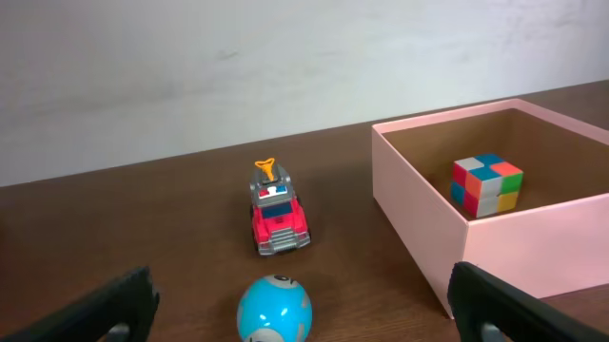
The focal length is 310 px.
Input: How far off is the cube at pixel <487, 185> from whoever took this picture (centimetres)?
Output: About 33.0 centimetres.
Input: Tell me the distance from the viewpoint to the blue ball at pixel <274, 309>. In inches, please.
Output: About 8.9 inches.
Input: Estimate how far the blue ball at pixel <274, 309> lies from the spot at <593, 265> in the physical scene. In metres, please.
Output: About 0.256 metres.
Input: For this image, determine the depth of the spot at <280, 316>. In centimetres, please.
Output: About 22.4 centimetres.
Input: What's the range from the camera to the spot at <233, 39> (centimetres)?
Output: About 53.8 centimetres.
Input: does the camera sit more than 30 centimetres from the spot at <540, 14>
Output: Yes.
